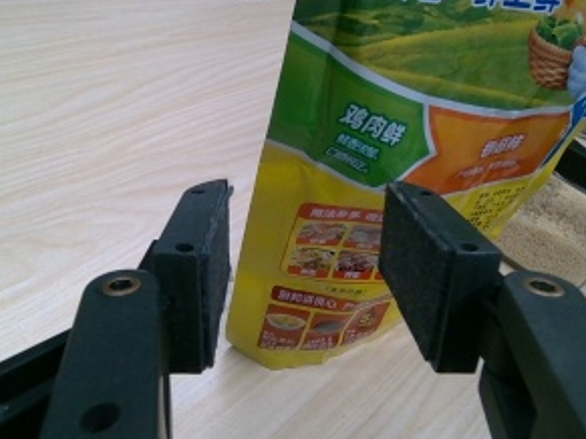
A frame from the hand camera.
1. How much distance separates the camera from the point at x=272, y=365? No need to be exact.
about 19 cm
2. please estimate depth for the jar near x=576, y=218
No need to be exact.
about 24 cm
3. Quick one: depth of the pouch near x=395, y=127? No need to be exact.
about 12 cm
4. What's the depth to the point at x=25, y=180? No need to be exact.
about 24 cm
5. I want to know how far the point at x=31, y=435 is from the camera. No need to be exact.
about 6 cm
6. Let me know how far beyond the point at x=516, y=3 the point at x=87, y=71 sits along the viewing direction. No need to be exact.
about 22 cm
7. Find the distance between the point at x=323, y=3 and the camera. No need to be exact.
about 10 cm
